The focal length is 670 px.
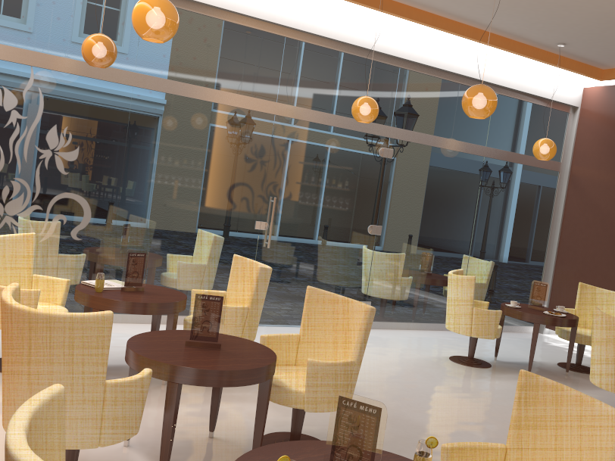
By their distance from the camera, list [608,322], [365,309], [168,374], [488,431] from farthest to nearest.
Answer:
[608,322] → [488,431] → [365,309] → [168,374]

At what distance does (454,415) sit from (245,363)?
2.51 m

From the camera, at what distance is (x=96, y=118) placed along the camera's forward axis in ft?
22.6

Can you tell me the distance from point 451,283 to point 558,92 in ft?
13.3

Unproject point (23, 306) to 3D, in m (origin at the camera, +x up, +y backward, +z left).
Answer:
(-0.35, -3.08, 1.29)

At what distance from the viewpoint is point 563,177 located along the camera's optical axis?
1015 cm

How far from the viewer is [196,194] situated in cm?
747

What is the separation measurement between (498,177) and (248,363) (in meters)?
6.71

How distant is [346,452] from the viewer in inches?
91.0

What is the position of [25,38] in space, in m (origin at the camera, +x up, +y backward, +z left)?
(1.83, -6.50, 2.69)

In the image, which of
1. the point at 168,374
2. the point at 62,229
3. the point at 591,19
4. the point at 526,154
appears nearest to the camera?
the point at 168,374

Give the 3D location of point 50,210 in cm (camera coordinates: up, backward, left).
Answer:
(20, -678, 256)

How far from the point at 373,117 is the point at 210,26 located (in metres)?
2.03

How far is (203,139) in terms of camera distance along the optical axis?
7.44 meters

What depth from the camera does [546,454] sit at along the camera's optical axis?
2.90 m

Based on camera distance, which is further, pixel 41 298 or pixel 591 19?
pixel 591 19

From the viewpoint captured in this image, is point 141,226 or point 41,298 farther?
point 141,226

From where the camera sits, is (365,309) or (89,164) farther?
(89,164)

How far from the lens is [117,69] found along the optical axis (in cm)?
692

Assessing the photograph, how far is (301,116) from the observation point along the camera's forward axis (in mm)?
7947

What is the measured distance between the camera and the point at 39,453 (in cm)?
188

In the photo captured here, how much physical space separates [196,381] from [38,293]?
207 centimetres

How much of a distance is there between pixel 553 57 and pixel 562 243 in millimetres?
2804
